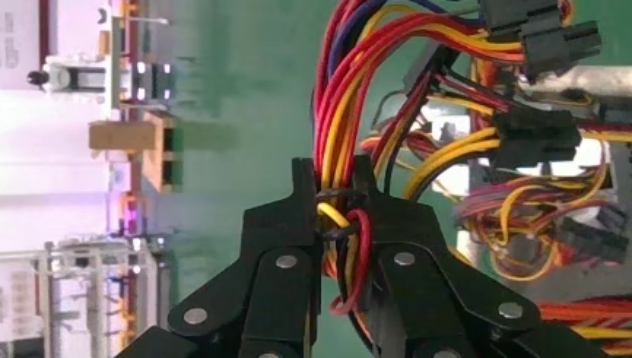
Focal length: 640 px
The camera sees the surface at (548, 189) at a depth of 0.50 metres.
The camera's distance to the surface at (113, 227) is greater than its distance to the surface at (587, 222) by 7.56 metres.
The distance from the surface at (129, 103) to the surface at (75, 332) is 2.87 metres.
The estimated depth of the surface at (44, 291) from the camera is 7.47 metres.
